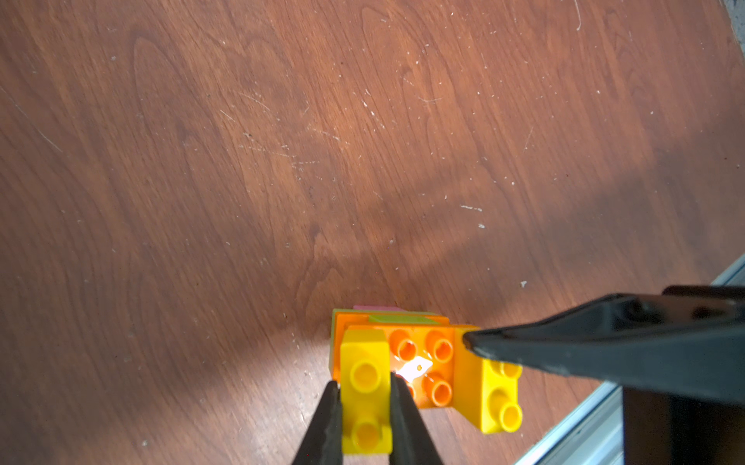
In the wrist camera frame, the gripper points at the small yellow lego brick @ <363, 349> by going up.
